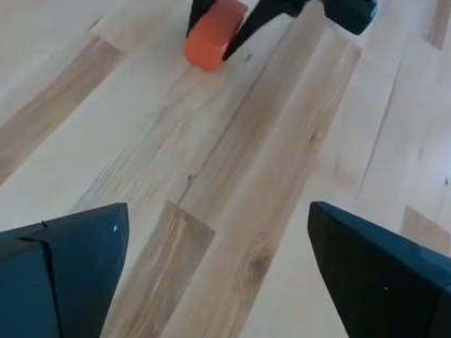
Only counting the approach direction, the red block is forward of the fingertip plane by 20 centimeters.
